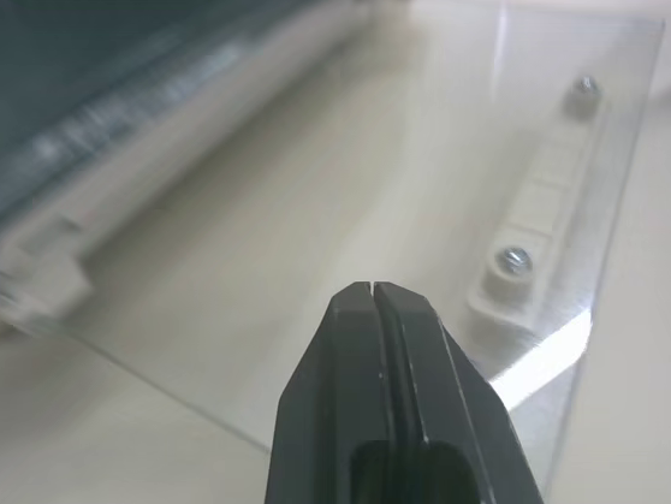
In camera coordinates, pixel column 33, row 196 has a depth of 0.13 m.
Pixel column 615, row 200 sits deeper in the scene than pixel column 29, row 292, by 0.05 m.
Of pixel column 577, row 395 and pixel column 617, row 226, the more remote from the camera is pixel column 617, row 226.
